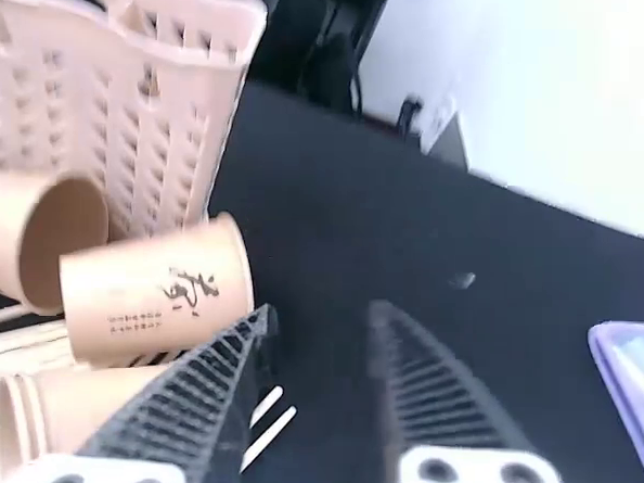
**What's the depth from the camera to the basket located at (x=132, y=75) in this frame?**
About 0.234 m

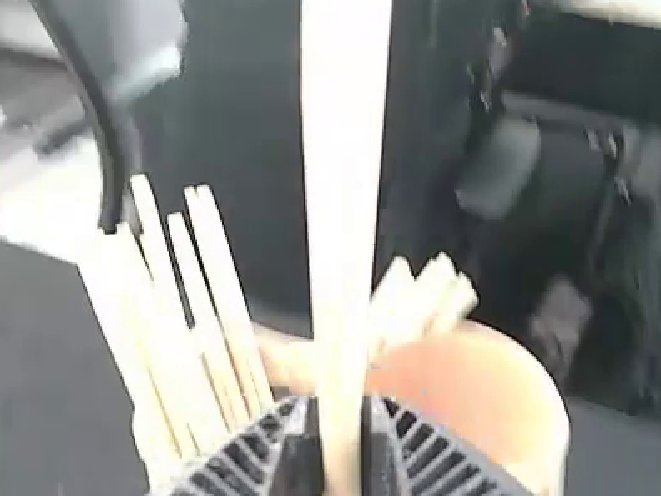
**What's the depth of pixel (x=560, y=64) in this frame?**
About 1.360 m

